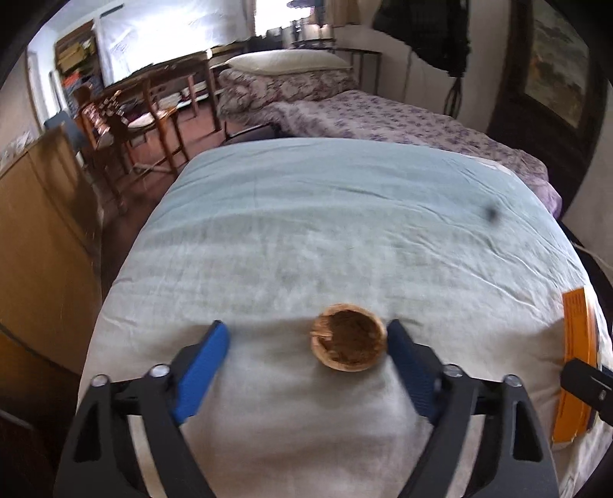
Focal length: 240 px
1. How far back from the lens is pixel (384,253) (cm)?
about 14.4 centimetres
2. Farther one, pixel (203,139) or pixel (478,97)?
pixel (203,139)
3. Tell me how far into the scene pixel (398,438) sits, measured from the camera. Use cm.
about 7.7 centimetres
4. please estimate depth for pixel (117,152)
Use cm.
about 119.2 centimetres
5. Which is farther from the spot the photo was taken from, pixel (358,136) or pixel (278,462)?
pixel (358,136)
6. Estimate the distance that separates pixel (384,253) and pixel (358,136). Use cm.
about 66.1 centimetres
